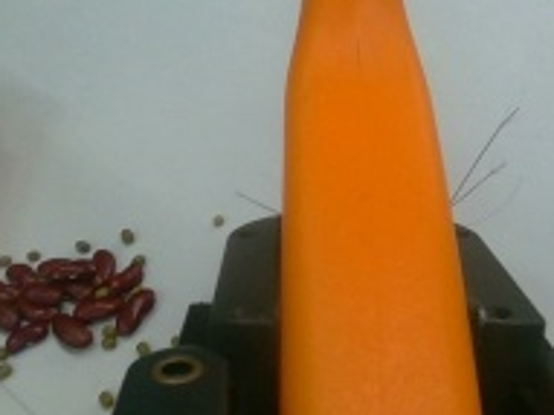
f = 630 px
Estimate the camera's range to the point at (x=419, y=320). Reply in plain English.
Answer: I'd estimate 76mm.
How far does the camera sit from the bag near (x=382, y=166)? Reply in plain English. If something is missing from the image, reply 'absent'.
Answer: absent
I'm checking: the point at (x=149, y=39) further than 740mm from the camera? Return a boolean.
Answer: false
beans visible? Return a boolean.
Answer: true
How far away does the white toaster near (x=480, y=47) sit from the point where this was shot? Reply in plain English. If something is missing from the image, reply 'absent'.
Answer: absent
